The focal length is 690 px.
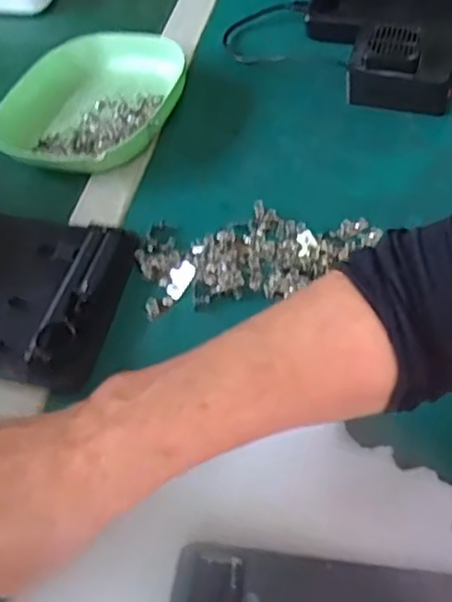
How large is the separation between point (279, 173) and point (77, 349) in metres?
0.18

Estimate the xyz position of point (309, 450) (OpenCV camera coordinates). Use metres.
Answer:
(0.043, 0.073, 0.362)

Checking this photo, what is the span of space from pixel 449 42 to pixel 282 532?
14.62 inches

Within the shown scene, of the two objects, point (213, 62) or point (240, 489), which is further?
point (213, 62)

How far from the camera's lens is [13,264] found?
464mm

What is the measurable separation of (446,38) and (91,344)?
1.130 ft

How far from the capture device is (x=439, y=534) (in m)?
0.34

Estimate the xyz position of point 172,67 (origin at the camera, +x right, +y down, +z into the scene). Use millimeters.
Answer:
(-43, -185, 534)

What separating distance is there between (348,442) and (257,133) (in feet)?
0.82

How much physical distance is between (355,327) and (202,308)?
16.7 centimetres

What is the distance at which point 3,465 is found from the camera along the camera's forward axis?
0.30 metres

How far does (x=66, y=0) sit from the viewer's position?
64.9 cm

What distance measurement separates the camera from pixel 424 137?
1.635 feet

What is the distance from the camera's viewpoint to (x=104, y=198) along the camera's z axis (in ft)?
1.63

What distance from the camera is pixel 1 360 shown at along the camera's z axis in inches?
16.76

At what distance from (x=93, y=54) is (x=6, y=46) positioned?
0.13 m

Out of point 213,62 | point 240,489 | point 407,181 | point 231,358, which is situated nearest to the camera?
point 231,358

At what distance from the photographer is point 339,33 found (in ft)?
1.82

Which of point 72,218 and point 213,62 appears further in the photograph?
point 213,62

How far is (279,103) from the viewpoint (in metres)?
0.52

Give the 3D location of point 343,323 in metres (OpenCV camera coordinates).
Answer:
(0.049, 0.008, 0.289)

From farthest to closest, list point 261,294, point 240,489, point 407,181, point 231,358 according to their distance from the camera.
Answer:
point 407,181 → point 261,294 → point 240,489 → point 231,358
